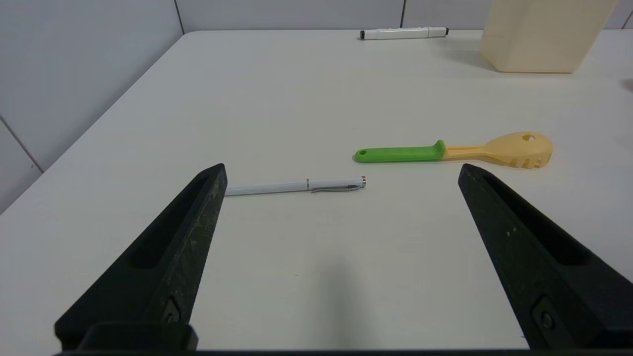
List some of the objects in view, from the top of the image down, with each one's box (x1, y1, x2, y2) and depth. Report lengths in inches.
- beige plastic container: [480, 0, 618, 73], 15.3 in
- white marker: [360, 27, 449, 40], 21.4 in
- green and yellow spatula: [355, 132, 553, 168], 10.7 in
- white marker: [225, 176, 366, 196], 10.1 in

